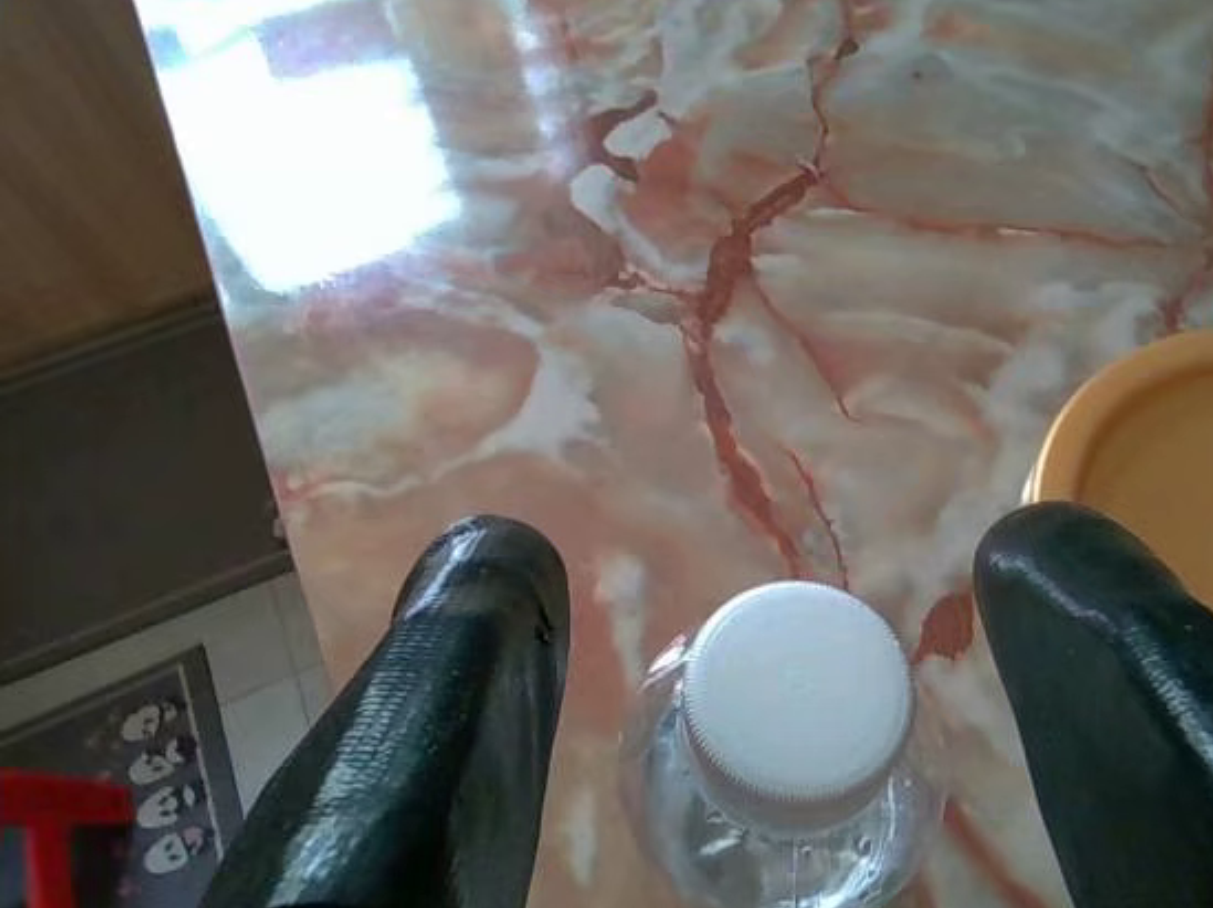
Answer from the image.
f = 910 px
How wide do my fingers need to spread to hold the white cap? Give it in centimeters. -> 2.7
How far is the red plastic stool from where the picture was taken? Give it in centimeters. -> 88.4
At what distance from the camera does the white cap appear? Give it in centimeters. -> 11.0
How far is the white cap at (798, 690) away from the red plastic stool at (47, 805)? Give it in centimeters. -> 105.7
